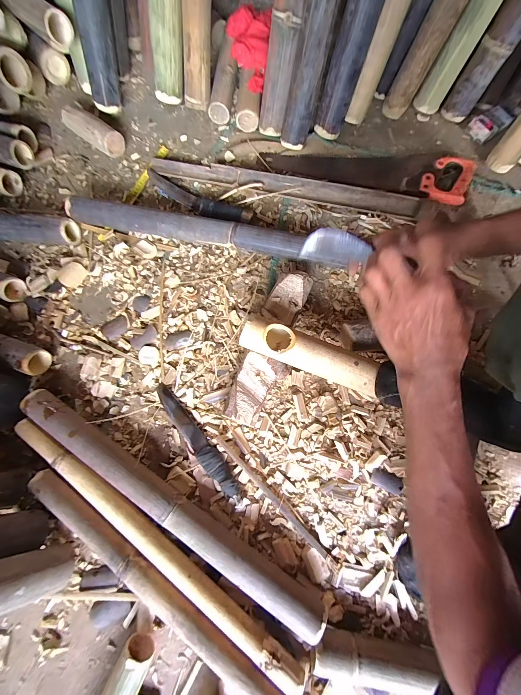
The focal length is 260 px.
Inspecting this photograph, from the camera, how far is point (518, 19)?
517 millimetres

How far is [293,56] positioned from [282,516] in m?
0.915

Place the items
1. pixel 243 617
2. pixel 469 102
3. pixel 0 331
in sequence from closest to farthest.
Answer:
pixel 243 617 → pixel 0 331 → pixel 469 102

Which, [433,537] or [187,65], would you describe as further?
[187,65]

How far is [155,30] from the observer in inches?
23.04

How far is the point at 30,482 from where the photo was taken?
481 millimetres

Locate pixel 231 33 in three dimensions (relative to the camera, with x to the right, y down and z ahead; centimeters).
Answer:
(-6.9, -75.5, 63.7)

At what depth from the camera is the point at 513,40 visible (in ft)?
1.758

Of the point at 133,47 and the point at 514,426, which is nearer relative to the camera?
the point at 514,426

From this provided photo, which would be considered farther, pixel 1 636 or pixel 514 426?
pixel 1 636

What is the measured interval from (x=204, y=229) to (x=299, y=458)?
516 millimetres

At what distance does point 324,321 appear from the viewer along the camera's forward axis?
23.05 inches

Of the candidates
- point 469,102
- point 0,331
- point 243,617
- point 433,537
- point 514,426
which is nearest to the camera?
point 433,537

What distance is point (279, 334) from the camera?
1.728ft

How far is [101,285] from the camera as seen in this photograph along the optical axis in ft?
2.003

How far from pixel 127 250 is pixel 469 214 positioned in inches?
31.71

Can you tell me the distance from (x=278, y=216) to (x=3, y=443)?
0.773 metres

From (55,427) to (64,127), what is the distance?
29.93 inches

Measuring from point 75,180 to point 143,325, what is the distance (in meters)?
0.431

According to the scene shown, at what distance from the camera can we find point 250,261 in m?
0.614

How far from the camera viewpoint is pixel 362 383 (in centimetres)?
46.4

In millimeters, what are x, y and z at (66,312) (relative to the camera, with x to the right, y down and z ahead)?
(-437, -80, 596)

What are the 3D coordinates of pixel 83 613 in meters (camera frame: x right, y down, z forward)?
(-0.321, 0.481, 0.480)
